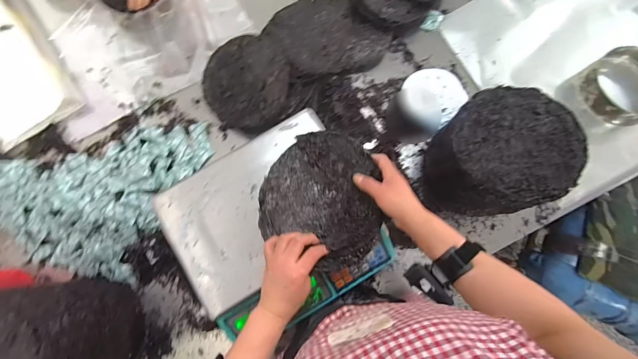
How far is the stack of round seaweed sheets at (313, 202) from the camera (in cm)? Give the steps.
Edge pixels: (322, 131), (322, 271)
Actual size ≈ 22.6 cm
Size in the image = 271 - 131 = 140 px
Focal length ≈ 330 px
Depth = focal length × actual size / size in the image = 330 × 22.6 / 140 = 53.3 cm
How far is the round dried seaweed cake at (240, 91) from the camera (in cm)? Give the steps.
Edge pixels: (245, 34), (245, 134)
Actual size ≈ 22.5 cm
Size in the image = 134 - 34 = 100 px
Depth = focal length × actual size / size in the image = 330 × 22.5 / 100 = 74.2 cm
